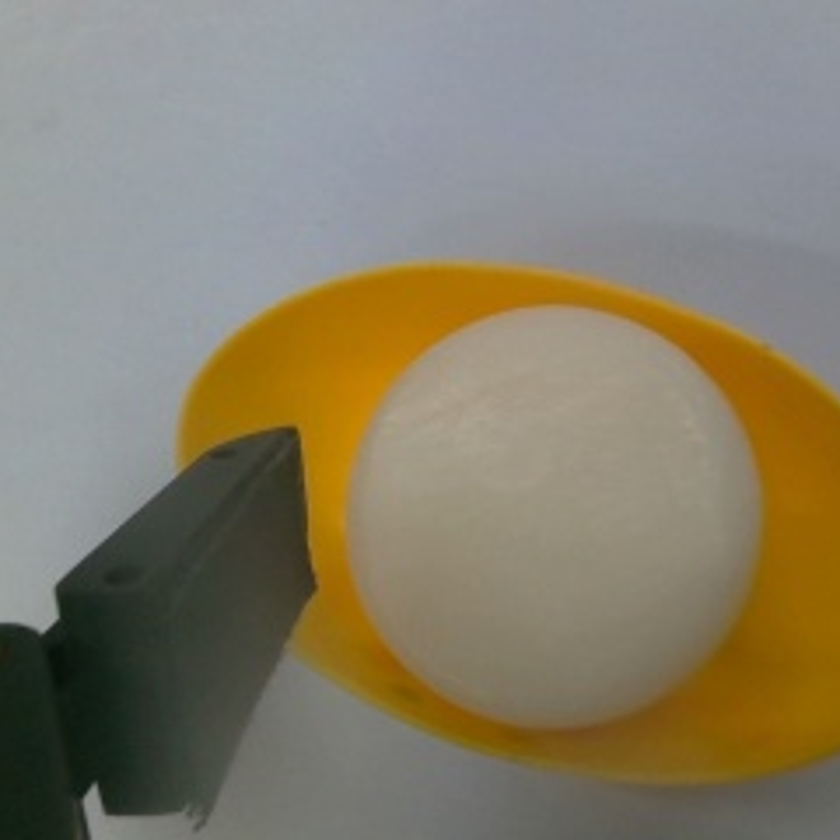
The width of the white ball @ (554,516) is 0.06 m.
The camera depth at the white ball @ (554,516) is 0.11 m.
